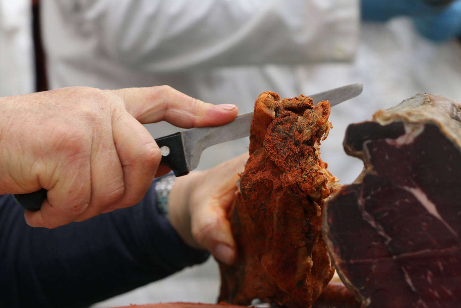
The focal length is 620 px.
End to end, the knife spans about 259 millimetres.
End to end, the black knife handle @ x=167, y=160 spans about 122 millimetres.
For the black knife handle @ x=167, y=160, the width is 29 millimetres.
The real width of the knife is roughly 24 millimetres.
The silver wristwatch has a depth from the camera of 587 millimetres.
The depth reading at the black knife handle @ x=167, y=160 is 437 millimetres.
